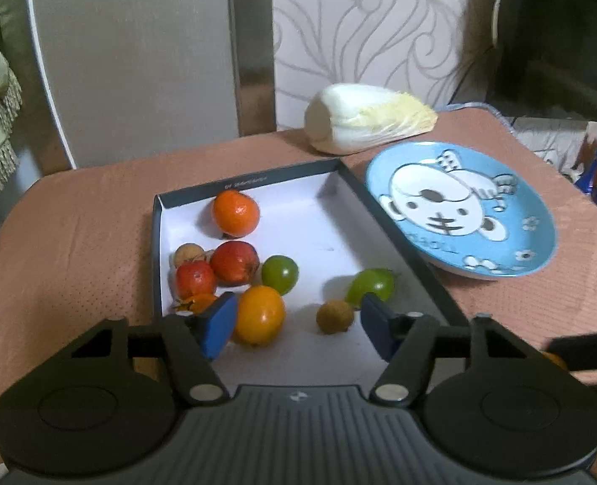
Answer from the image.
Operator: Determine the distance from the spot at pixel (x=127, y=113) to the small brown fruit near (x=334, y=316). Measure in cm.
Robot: 40.1 cm.
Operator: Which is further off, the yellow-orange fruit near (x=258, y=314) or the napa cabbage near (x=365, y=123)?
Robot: The napa cabbage.
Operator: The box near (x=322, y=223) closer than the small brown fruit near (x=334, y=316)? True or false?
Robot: False.
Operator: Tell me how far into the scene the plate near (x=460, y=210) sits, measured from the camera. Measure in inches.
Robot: 11.7 in.
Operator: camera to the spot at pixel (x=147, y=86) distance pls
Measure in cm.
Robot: 36.4 cm.
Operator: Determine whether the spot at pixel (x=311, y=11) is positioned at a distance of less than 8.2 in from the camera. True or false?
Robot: False.
